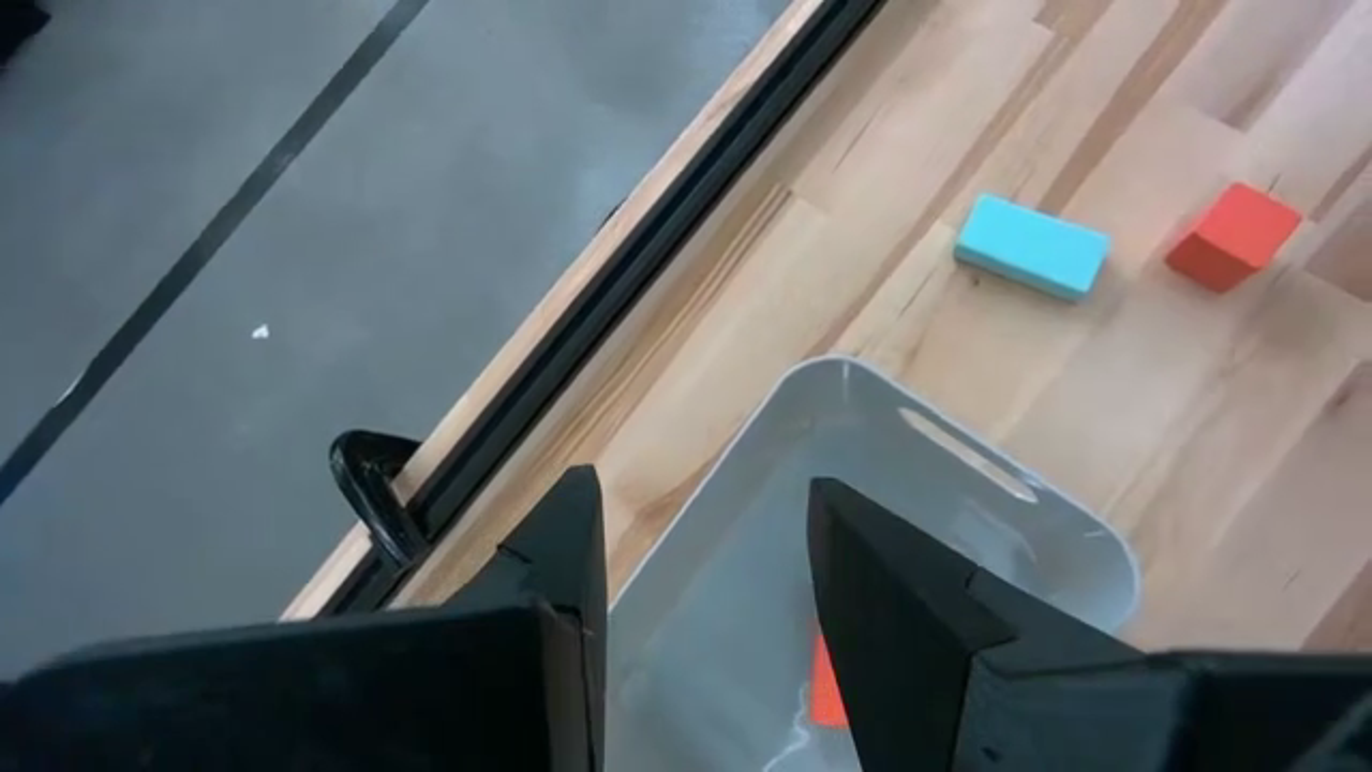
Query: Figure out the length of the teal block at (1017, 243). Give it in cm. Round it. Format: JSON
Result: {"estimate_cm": 6}
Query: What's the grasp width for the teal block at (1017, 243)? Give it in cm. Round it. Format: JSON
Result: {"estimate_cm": 3}
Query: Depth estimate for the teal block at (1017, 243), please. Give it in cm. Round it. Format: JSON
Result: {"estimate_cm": 32}
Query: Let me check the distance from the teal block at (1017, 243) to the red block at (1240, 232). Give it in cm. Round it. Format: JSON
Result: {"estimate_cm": 8}
